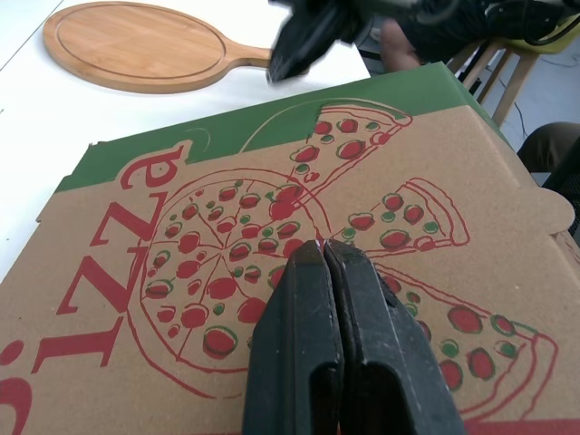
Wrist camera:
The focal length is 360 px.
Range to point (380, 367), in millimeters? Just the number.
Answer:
57
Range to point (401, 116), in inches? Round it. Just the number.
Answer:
6
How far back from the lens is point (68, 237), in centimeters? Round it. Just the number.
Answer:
16
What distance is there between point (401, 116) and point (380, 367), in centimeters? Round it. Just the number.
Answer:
12
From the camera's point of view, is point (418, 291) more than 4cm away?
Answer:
Yes.
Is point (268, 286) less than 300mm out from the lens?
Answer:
Yes.
